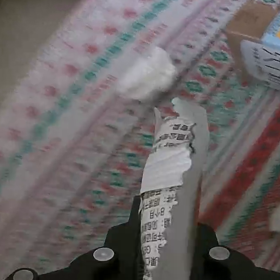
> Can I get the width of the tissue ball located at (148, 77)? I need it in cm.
Something like 4.2cm.
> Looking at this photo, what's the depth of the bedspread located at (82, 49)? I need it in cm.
24.8cm from the camera.
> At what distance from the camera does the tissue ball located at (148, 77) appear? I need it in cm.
Somewhere near 18.5cm.
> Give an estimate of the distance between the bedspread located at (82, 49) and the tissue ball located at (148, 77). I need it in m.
My estimate is 0.104m.
